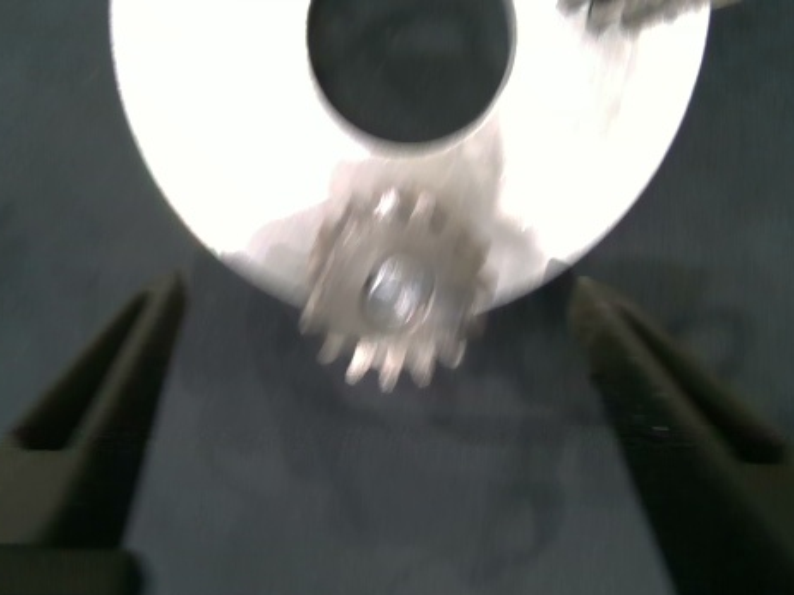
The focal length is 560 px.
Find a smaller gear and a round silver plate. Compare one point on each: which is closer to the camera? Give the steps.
Smaller gear: pixel (398, 282), depth ~ 10.9 cm
Round silver plate: pixel (258, 156), depth ~ 13.8 cm
Comparison: 10.9 < 13.8
Closer to the camera: smaller gear
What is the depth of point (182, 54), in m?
0.131
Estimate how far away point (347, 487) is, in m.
0.177
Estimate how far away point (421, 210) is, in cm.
11.3
